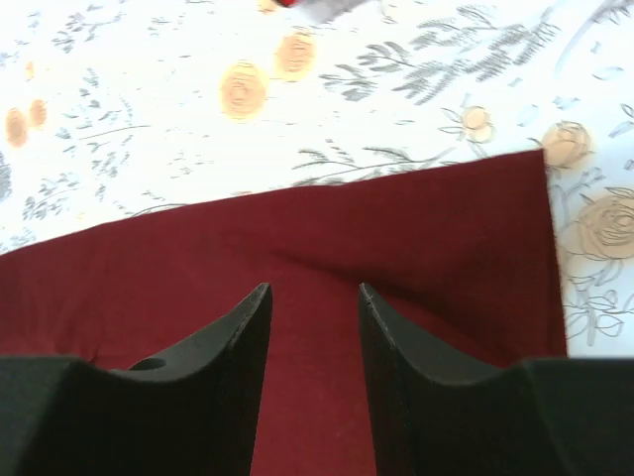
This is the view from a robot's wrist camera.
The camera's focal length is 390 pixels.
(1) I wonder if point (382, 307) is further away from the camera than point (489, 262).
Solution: no
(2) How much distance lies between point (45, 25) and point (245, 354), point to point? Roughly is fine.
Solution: 14 inches
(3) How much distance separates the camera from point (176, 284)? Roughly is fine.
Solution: 11 inches
